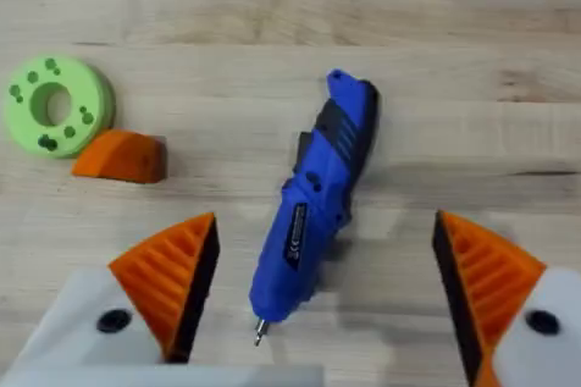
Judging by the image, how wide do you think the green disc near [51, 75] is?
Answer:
9.0 centimeters
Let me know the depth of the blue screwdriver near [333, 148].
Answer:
34.0 centimeters
